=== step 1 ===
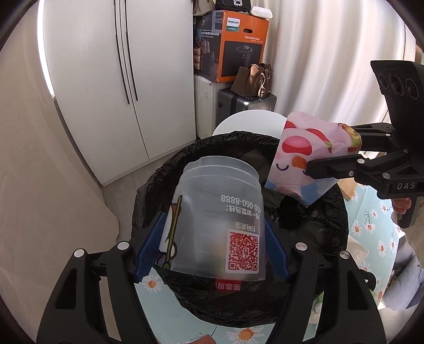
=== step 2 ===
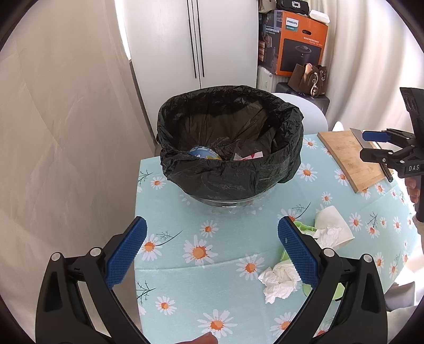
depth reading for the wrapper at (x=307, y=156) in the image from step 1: 123 mm
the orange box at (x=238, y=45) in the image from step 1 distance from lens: 826 mm
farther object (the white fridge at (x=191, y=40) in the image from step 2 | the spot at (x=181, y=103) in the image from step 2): the white fridge at (x=191, y=40) in the image from step 2
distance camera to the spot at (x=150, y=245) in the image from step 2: 301 mm
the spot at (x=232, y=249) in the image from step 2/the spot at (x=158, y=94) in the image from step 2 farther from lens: the spot at (x=158, y=94) in the image from step 2
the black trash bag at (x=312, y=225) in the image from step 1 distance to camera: 189 mm
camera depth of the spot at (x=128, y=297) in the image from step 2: 435 mm
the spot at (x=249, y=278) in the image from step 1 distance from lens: 73 mm
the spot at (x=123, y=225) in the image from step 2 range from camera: 612 mm
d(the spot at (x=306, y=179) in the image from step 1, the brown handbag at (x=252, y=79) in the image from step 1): 972 mm
